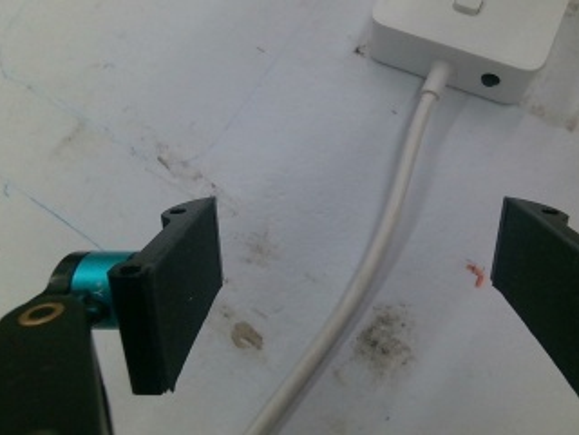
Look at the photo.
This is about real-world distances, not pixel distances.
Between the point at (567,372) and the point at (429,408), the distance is 3.7 inches.
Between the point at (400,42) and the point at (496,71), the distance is 1.9 inches.
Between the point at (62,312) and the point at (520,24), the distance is 8.2 inches.
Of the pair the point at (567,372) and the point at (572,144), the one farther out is the point at (572,144).
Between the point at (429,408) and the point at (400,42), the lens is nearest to the point at (429,408).
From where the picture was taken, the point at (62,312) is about 2.7 inches away.
